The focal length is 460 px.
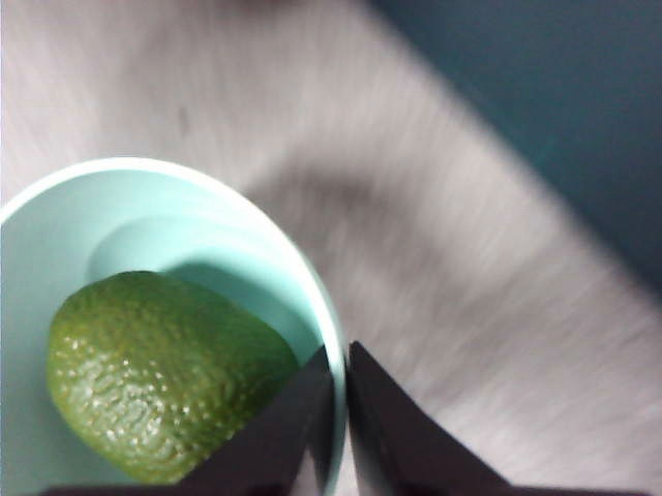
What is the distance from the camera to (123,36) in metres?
0.209

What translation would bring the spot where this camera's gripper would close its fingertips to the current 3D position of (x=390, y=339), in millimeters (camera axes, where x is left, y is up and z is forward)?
(-20, -8, 64)

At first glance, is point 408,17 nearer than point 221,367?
No

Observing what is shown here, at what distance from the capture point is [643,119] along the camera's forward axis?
0.166m

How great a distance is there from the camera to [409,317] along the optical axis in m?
0.186

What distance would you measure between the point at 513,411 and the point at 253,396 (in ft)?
0.346

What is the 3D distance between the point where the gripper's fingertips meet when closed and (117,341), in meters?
0.060

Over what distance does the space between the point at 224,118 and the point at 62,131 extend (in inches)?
3.13

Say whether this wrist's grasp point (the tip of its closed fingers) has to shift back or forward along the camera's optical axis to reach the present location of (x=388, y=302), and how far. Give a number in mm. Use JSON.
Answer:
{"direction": "forward", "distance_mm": 64}

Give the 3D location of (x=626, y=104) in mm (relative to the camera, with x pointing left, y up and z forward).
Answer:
(-102, 51, 167)

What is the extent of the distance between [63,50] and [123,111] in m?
0.043

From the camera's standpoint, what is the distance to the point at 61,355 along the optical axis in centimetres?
12.6

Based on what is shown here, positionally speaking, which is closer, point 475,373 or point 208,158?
point 475,373

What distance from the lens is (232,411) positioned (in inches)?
4.87

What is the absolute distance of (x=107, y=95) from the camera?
0.692 feet

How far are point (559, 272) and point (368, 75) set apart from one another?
106 millimetres

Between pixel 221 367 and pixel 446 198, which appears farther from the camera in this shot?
pixel 446 198

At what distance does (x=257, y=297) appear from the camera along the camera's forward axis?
156 millimetres

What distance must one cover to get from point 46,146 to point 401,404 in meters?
0.210

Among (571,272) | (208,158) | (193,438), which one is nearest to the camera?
(193,438)

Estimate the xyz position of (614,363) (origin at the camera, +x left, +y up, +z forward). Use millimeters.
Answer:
(-101, -43, 172)

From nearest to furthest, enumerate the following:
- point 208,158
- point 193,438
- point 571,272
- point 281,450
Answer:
point 281,450
point 193,438
point 571,272
point 208,158

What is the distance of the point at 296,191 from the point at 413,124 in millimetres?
55

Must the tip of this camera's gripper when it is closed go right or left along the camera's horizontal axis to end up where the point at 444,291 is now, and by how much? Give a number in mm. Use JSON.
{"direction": "right", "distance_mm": 40}

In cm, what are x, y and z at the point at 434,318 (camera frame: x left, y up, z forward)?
(-3.8, -2.9, 18.4)

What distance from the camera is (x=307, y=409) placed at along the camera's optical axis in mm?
87

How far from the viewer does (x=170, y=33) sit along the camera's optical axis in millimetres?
204
